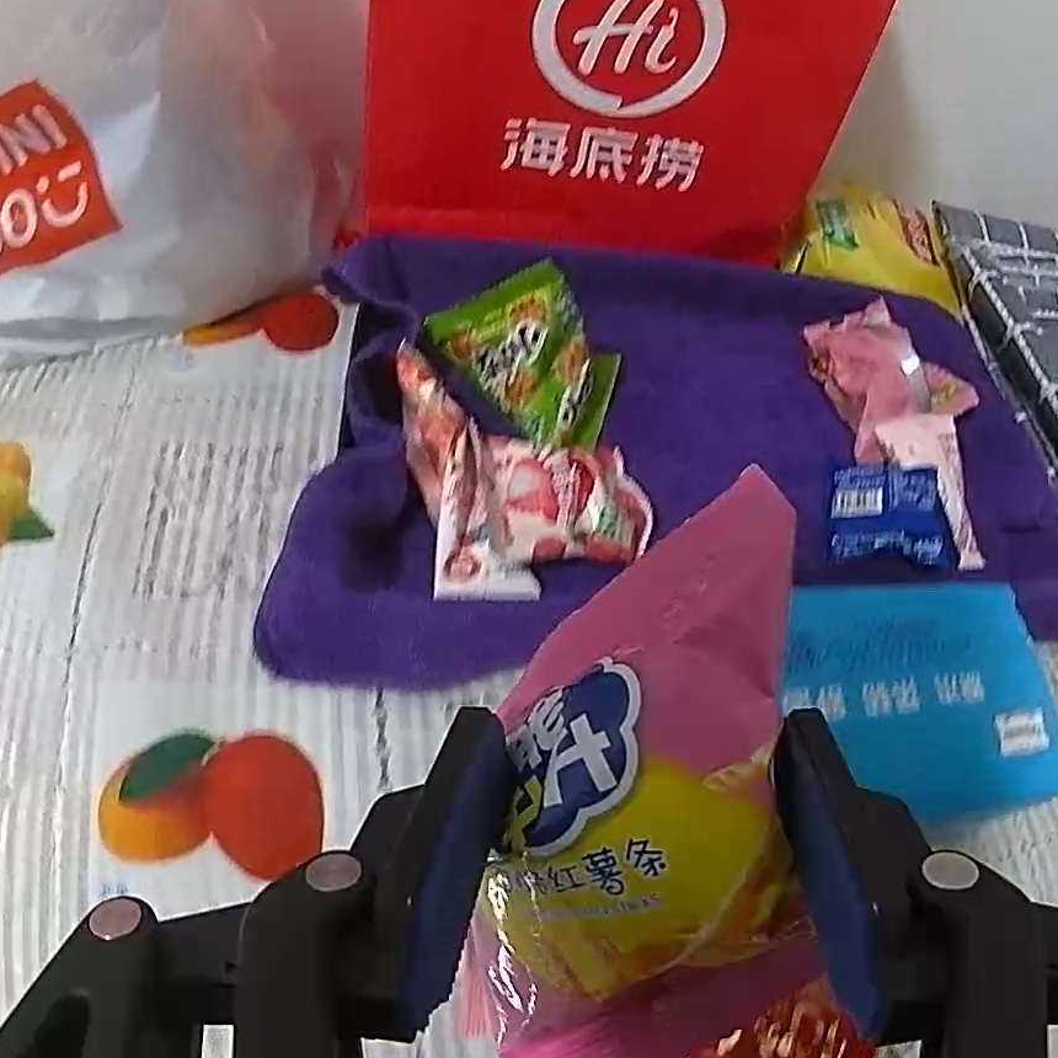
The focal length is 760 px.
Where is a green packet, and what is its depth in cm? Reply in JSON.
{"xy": [517, 338], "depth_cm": 29.3}
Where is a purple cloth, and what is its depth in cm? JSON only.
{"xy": [715, 395], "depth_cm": 37.1}
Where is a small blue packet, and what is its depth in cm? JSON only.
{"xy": [928, 683], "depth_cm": 23.2}
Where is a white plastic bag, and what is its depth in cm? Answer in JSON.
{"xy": [46, 133], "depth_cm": 19.9}
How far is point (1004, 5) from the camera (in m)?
0.376
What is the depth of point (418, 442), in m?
0.295
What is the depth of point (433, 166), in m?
0.320
